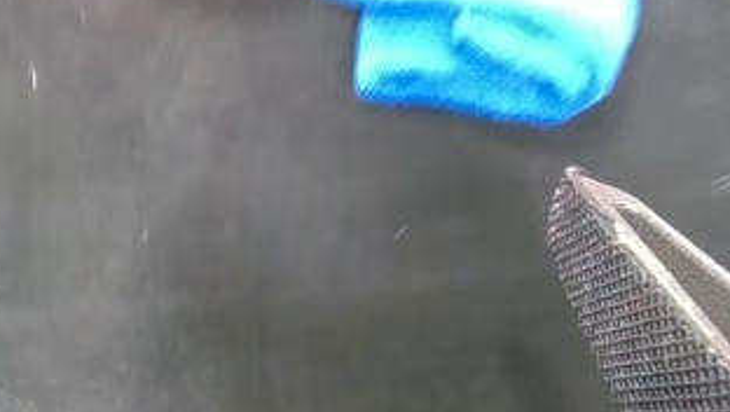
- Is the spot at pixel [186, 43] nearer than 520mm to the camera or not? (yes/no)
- yes
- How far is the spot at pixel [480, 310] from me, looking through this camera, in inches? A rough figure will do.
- around 9in
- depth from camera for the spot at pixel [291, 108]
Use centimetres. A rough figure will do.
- around 26cm
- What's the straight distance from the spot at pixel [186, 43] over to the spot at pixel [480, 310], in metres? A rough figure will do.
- around 0.13m
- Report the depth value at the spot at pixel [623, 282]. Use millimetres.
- around 109mm
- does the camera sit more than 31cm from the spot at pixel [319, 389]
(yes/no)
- no
